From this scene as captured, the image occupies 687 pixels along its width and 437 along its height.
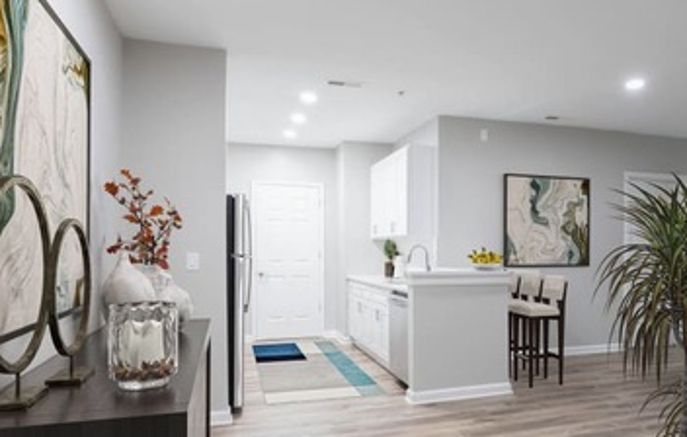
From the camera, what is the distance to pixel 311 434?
3.79 metres

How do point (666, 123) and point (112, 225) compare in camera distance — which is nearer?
point (112, 225)

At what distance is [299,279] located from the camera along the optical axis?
26.1 feet

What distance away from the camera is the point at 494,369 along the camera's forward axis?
4659 mm

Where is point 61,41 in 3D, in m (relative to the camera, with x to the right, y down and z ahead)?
(-1.09, -0.69, 2.43)

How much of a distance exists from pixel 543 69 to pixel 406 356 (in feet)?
8.82

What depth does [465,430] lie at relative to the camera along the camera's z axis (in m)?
3.75

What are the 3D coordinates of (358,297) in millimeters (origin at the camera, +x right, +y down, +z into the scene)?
(223, 992, 6809)

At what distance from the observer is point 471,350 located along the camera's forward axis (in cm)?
462

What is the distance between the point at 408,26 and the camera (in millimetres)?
3622

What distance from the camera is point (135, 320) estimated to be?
167 centimetres

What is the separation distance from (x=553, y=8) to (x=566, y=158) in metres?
3.48

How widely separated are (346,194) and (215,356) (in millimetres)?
3952

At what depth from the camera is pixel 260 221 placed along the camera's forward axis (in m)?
7.86

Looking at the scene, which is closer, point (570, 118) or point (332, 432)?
point (332, 432)

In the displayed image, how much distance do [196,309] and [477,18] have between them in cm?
274

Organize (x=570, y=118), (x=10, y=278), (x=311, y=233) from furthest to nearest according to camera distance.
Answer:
1. (x=311, y=233)
2. (x=570, y=118)
3. (x=10, y=278)

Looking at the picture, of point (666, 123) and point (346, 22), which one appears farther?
point (666, 123)

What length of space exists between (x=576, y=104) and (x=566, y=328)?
2.64 meters

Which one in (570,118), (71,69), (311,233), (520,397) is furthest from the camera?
(311,233)

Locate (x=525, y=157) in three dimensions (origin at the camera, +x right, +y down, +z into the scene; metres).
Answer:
(2.16, -0.72, 6.26)

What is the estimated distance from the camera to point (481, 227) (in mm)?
6093

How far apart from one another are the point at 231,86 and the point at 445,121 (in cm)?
227
